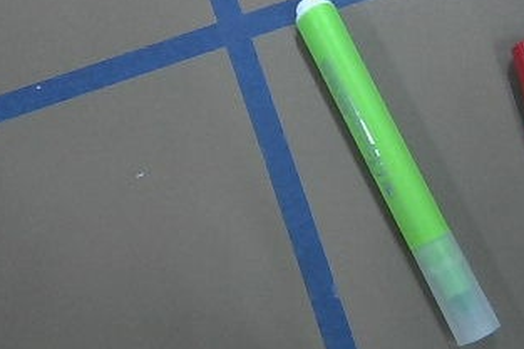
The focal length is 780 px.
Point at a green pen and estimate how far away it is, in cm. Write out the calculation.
Location: (402, 187)
Edge pixels: (373, 178), (412, 158)
Apparent size = sqrt((412 - 373)^2 + (178 - 158)^2) = 44 px
Actual size ≈ 1.5 cm
Distance from the camera = focal length * actual size / apparent size = 780 * 1.5 / 44 = 26.6 cm
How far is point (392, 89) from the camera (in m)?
0.288
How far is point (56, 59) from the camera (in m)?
0.292
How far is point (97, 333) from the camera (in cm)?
26.6
